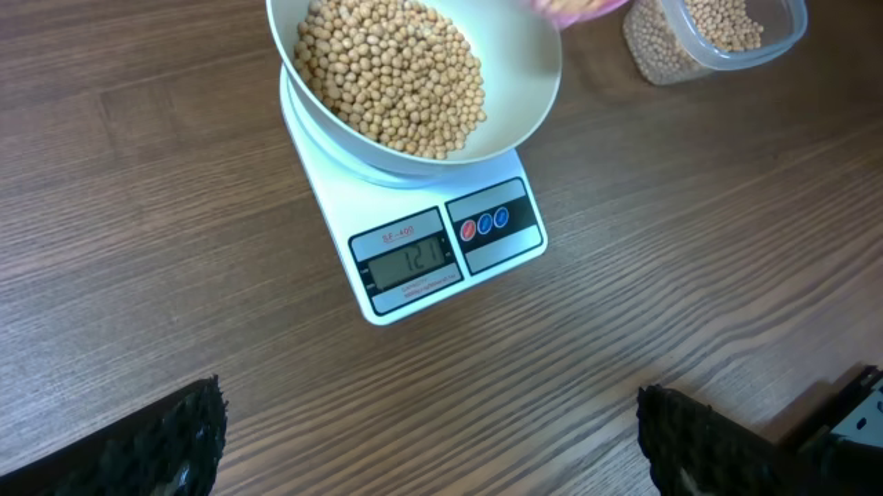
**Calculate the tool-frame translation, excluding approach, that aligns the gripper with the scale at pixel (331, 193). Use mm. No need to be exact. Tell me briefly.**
Move the gripper 71mm to the left and 22mm down.

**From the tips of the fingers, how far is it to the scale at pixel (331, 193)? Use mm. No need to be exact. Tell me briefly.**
Approximately 216mm.

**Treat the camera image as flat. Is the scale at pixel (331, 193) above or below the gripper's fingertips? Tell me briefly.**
In the camera image, the scale at pixel (331, 193) is above the gripper's fingertips.

